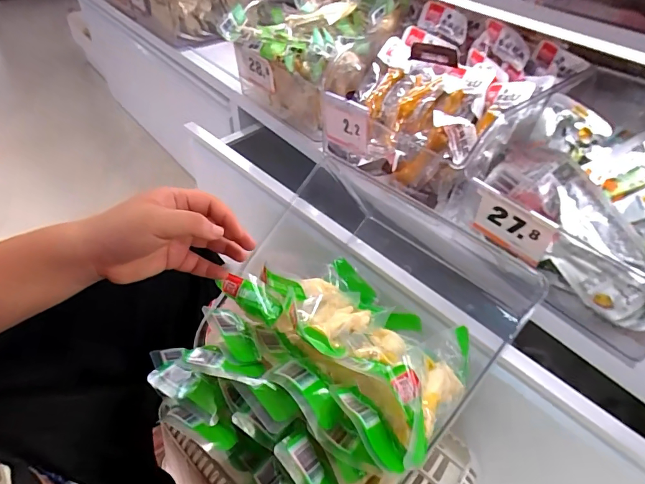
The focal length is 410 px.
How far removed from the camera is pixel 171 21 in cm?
95.2

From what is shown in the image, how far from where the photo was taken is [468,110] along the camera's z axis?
50.4cm

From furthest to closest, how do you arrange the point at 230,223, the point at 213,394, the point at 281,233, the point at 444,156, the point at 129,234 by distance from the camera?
the point at 281,233, the point at 444,156, the point at 213,394, the point at 230,223, the point at 129,234

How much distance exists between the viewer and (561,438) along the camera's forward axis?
444 millimetres

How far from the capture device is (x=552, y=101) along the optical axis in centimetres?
47.3

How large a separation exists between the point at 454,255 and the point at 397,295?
89 mm

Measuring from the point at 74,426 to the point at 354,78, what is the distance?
0.555 meters

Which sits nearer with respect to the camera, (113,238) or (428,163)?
(113,238)

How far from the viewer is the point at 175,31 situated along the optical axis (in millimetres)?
940

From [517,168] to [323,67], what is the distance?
31.0cm

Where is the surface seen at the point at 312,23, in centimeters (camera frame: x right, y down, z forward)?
(-1.5, -33.4, 62.8)

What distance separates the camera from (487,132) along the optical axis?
0.443m

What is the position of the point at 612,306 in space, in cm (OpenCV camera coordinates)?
(27.8, 6.2, 39.5)

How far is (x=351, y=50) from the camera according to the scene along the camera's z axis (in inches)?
23.55

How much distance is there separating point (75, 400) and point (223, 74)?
68.0 cm

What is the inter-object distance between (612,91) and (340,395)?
76.6 cm

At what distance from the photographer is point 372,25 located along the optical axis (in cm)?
60.3

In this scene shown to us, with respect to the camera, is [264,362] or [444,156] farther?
[444,156]

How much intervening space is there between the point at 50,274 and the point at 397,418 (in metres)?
0.292

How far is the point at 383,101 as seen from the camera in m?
0.587

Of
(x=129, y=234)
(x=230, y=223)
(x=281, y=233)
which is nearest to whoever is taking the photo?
(x=129, y=234)

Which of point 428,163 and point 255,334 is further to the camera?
point 428,163

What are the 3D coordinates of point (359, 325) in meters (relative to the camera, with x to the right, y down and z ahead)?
(0.040, 0.088, 0.436)
